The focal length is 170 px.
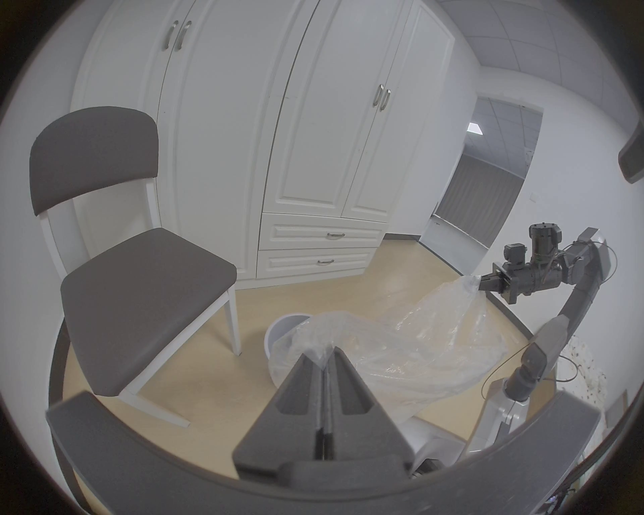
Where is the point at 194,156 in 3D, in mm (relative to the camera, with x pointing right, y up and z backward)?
(-416, 334, -438)

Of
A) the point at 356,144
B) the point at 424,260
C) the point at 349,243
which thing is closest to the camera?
the point at 356,144

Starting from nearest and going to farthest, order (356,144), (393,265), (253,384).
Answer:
(253,384) < (356,144) < (393,265)

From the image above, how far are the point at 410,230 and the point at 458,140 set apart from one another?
1.430 m

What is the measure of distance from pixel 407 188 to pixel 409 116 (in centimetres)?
123.2

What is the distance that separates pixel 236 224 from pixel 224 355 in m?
0.531

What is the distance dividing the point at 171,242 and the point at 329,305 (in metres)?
0.805

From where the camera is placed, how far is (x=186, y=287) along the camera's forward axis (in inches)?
11.70

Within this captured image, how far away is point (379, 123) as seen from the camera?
64.2cm

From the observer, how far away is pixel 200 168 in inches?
18.54

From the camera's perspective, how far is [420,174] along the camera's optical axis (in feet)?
5.629

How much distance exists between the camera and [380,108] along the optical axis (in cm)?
59.4

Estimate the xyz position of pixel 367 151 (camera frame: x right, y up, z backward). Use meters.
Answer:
(0.209, 0.492, -0.711)

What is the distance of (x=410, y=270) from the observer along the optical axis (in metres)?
1.616

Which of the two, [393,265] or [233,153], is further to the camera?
[393,265]

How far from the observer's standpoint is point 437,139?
1503 mm

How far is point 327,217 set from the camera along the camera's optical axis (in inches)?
33.07

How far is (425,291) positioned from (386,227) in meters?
0.730

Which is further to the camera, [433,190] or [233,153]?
[433,190]

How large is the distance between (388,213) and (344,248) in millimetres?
356

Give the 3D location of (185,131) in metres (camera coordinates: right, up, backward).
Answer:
(-0.425, 0.398, -0.378)

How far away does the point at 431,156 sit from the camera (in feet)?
5.280

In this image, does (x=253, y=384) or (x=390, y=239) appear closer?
(x=253, y=384)
